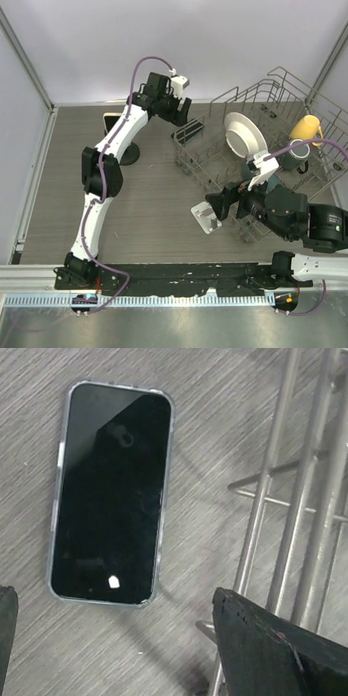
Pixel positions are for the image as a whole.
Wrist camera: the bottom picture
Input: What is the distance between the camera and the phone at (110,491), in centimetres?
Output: ~26.8 centimetres
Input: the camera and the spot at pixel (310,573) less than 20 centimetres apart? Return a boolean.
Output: true
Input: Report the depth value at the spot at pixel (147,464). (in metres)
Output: ~0.275 metres
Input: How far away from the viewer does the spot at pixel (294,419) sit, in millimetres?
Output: ~307 millimetres
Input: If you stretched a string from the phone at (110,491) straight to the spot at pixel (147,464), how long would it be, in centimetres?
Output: ~3.1 centimetres
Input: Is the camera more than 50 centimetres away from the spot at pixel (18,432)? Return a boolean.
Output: false
